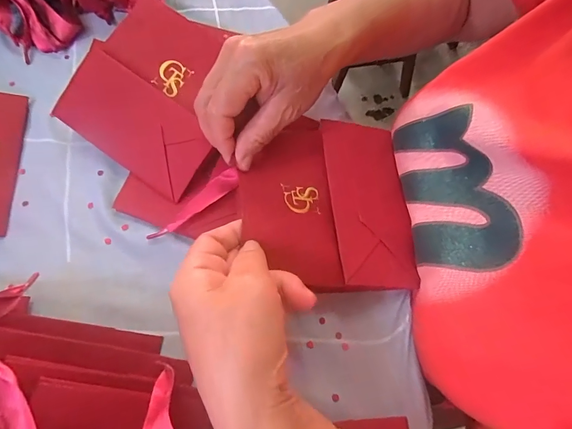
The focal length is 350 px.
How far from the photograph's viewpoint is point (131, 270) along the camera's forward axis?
27.6 cm

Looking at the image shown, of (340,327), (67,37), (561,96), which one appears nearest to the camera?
(561,96)

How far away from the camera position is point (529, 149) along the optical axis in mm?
193

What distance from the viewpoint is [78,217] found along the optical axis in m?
0.289

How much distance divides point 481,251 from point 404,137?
0.355ft

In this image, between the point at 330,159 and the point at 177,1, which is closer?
the point at 330,159

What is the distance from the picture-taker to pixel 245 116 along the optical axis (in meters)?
0.259

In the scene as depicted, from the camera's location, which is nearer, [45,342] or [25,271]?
[45,342]

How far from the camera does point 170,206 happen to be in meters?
0.285

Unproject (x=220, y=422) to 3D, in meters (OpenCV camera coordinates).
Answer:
(-0.030, 0.095, 0.159)

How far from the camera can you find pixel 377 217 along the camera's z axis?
10.68 inches

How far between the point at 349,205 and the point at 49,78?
1.050ft

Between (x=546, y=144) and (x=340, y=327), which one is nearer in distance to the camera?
(x=546, y=144)

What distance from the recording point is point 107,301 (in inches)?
10.52

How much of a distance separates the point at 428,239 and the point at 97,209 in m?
0.264

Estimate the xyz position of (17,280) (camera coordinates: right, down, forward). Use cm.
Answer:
(-22.0, 5.4, 27.1)

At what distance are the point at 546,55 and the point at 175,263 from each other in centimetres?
27.7

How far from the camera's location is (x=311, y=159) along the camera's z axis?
0.959 feet

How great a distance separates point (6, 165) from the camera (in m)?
0.300

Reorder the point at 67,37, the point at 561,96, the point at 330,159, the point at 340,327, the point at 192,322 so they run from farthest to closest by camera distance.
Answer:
1. the point at 67,37
2. the point at 330,159
3. the point at 340,327
4. the point at 561,96
5. the point at 192,322

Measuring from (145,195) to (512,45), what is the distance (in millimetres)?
279

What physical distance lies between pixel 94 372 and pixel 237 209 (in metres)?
0.148

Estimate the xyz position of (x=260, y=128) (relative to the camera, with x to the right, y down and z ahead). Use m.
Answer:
(-0.019, -0.062, 0.253)
